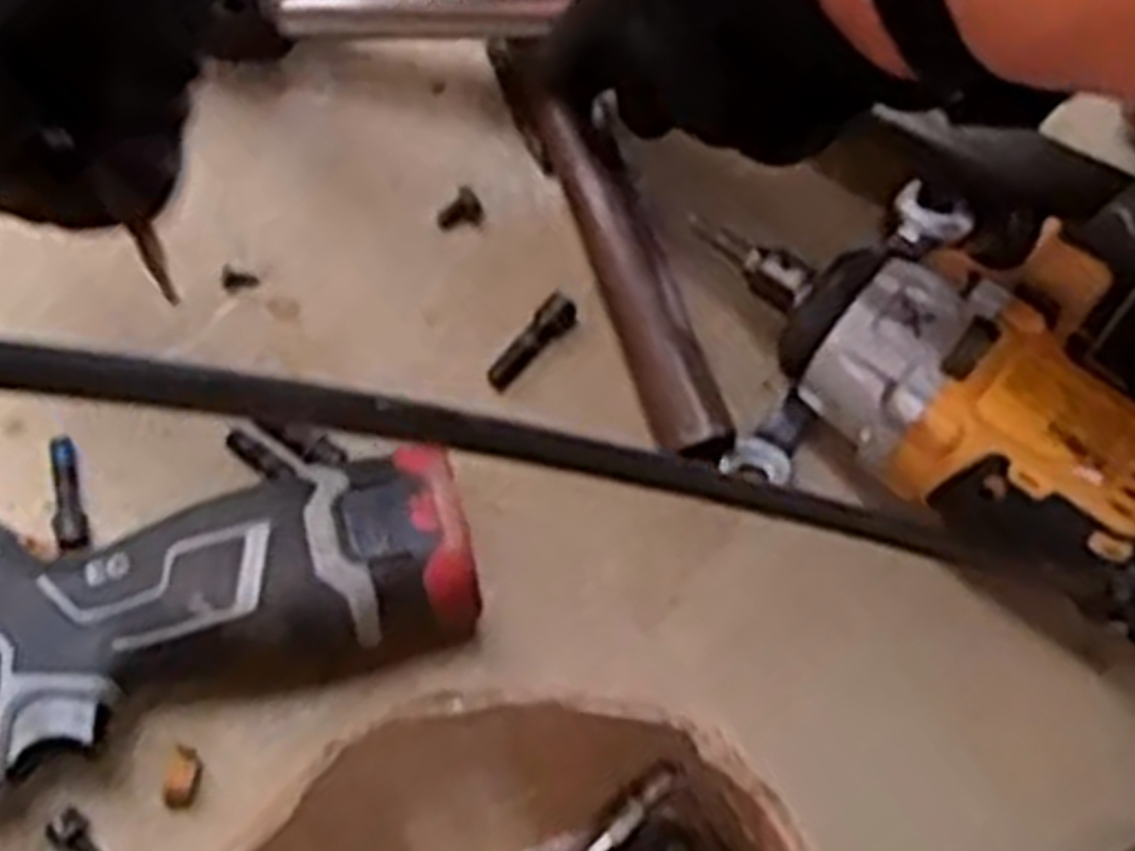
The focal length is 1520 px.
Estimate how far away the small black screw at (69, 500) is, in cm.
48.7
